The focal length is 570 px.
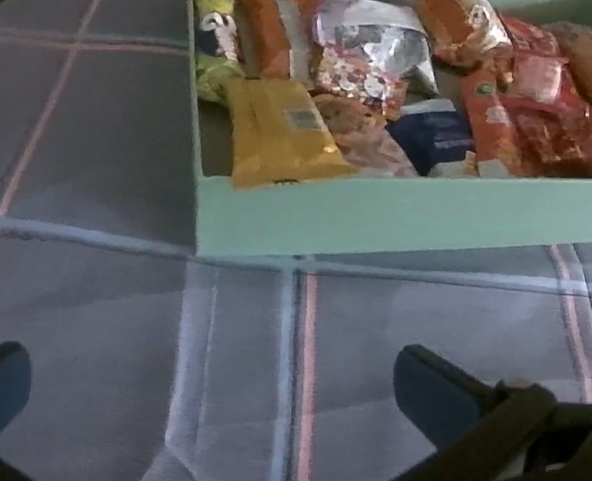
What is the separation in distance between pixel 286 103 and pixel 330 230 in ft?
0.235

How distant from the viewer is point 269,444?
0.232 m

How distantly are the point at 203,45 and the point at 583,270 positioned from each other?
0.919ft

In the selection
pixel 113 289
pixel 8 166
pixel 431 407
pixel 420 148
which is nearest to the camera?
pixel 431 407

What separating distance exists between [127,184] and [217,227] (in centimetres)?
7.1

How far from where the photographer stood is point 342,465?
0.232 meters

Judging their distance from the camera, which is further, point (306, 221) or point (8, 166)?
point (8, 166)

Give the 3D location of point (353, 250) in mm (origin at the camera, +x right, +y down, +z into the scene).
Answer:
(30, 5, 295)

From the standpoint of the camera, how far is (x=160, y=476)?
0.703 feet

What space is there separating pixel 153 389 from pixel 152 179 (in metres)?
0.122

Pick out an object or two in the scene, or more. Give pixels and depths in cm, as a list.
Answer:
- snacks (434, 138): 33.6 cm
- silver pouch (381, 48): 36.2 cm
- shallow mint-green cardboard box (458, 217): 28.4 cm
- flat yellow packet (281, 132): 26.0 cm

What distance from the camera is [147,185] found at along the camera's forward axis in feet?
0.996

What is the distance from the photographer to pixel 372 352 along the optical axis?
266 mm

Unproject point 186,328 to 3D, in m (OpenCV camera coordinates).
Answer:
(-0.050, 0.041, 0.257)

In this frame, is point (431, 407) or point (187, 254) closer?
point (431, 407)

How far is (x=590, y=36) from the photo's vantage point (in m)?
0.430

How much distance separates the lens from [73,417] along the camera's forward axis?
8.73 inches

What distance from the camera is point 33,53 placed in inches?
14.21
